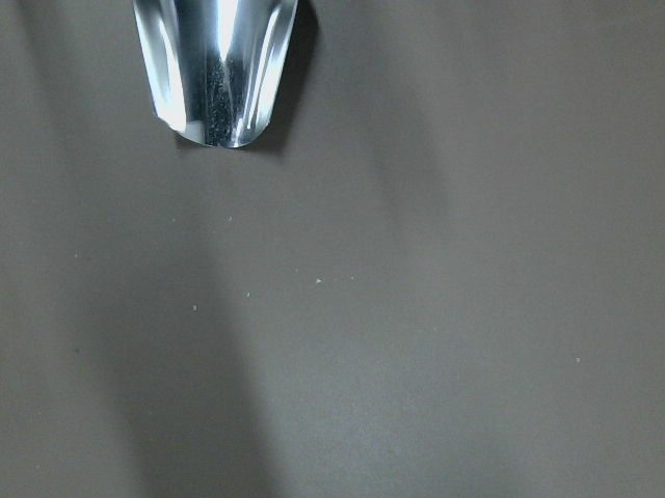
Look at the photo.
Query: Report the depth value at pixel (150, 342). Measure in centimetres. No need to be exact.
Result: 31 centimetres
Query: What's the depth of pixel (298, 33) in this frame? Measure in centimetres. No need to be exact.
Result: 31 centimetres
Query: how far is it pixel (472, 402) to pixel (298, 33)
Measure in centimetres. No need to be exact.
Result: 27 centimetres
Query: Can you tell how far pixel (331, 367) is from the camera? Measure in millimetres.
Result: 317 millimetres
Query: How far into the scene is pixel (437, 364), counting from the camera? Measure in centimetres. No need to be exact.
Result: 32 centimetres
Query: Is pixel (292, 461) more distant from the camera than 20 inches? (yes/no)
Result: no
